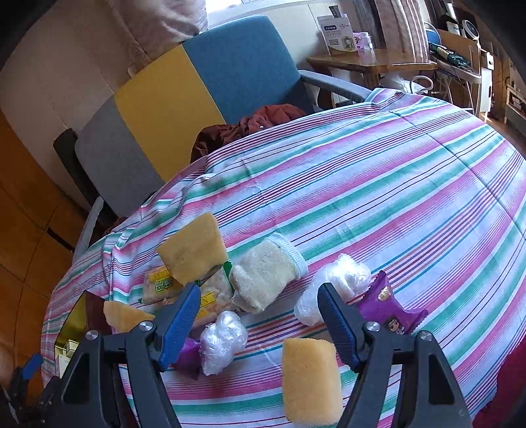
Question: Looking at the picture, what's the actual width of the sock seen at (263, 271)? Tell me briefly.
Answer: Something like 5.2 cm.

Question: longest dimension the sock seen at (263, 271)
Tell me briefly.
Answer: It measures roughly 7.9 cm.

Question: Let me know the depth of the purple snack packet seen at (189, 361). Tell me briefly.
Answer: Its depth is about 16.3 cm.

